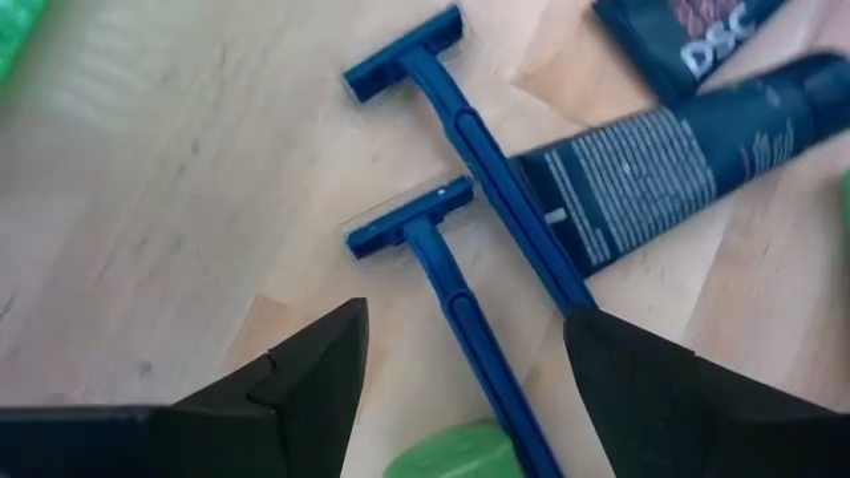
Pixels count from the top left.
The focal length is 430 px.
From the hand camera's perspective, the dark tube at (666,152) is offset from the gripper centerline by 37 mm up.
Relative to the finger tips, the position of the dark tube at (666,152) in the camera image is higher.
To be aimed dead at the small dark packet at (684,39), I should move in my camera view up.
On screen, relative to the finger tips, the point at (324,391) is lower.
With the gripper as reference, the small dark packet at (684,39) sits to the right.
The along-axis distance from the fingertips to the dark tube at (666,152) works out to 33 mm.
